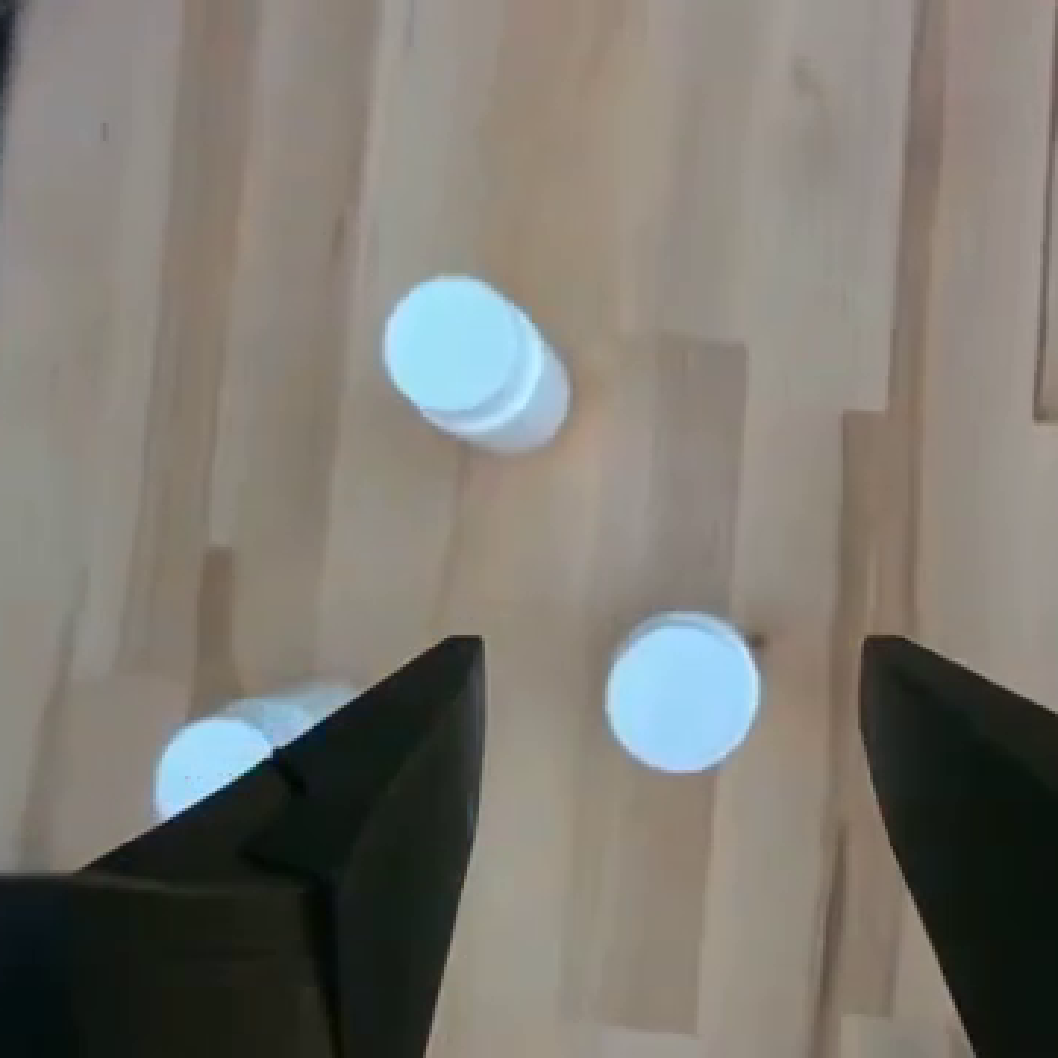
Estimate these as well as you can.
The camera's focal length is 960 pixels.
width of the white cap at (683, 677): 3.7 centimeters
the white cap at (683, 677) distance to camera: 23.4 centimeters
